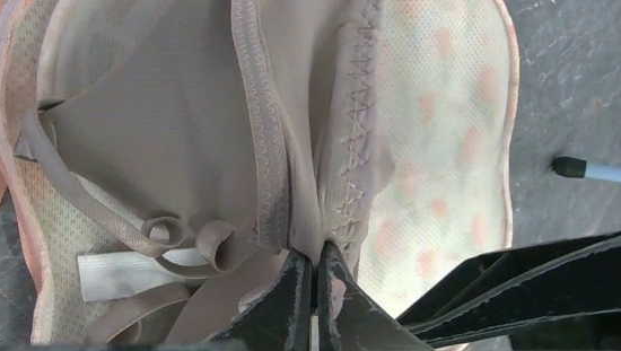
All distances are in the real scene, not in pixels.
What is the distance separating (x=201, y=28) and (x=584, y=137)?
0.446 meters

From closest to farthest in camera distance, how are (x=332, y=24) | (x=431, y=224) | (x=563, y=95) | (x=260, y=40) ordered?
(x=260, y=40)
(x=332, y=24)
(x=431, y=224)
(x=563, y=95)

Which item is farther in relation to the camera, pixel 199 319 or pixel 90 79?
pixel 199 319

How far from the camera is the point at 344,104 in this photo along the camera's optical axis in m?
0.152

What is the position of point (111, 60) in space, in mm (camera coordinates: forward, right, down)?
(194, -78, -45)

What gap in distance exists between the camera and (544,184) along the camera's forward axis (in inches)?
18.04

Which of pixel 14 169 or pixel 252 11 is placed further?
pixel 14 169

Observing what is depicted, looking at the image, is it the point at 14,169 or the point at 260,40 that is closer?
the point at 260,40

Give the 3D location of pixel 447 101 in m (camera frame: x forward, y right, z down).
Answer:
(0.353, 0.099, -0.054)

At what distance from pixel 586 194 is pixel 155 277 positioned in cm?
47.1

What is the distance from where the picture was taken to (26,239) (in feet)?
0.654

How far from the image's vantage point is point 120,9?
192 millimetres

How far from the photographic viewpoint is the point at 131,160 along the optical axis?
0.596 feet

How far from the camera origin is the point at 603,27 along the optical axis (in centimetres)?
46.9

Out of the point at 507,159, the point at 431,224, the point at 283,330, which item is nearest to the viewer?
the point at 283,330

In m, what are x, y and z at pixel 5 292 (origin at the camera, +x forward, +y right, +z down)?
(0.210, -0.131, 0.050)

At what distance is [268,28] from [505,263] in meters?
0.126

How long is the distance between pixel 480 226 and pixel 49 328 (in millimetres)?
324

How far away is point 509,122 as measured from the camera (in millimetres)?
393

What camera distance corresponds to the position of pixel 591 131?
49.3 centimetres

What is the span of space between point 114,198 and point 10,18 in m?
0.071

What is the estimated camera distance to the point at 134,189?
0.187 meters

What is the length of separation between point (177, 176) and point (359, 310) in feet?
0.369
